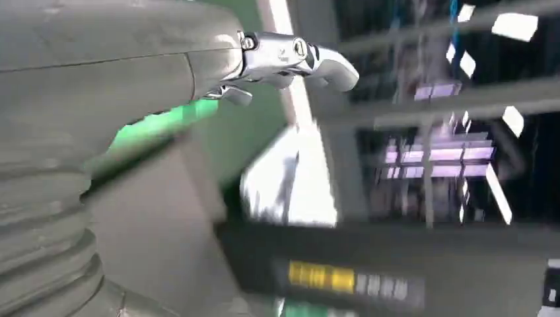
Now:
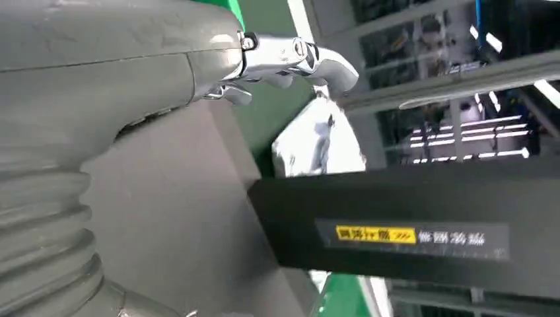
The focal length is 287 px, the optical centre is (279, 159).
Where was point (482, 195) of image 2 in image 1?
[404, 256]
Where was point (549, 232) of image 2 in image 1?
[453, 289]
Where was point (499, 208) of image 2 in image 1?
[417, 267]
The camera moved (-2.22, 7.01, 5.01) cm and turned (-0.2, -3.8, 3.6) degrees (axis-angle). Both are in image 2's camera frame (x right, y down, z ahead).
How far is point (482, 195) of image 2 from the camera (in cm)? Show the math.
In image 1: (404, 256)
Lens distortion: small
Corrected for the turn = (404, 256) rotated by (0.2, 3.8, -3.6) degrees = (433, 249)
Parallax in y = 249 - 195 = 54 px
Pixels from centre = 249 - 159 = 90 px
Depth = (focal length * move down - pixels from centre * move ahead) / parallax = (287 * 7.01 - 90 * 5.01) / 54 = (2011.87 - 450.9) / 54 = 1560.97 / 54 = 28.9 cm
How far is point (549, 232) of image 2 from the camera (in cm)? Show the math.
In image 1: (453, 289)
Lens distortion: small
Corrected for the turn = (453, 289) rotated by (0.2, 3.8, -3.6) degrees = (488, 281)
Parallax in x = 488 - 549 = -61 px
Pixels from centre = 488 - 279 = 209 px
Depth = (focal length * move right - pixels from centre * move ahead) / parallax = (287 * (-2.22) - 209 * 5.01) / (-61) = (-637.14 - 1047.09) / (-61) = -1684.23 / (-61) = 27.6 cm
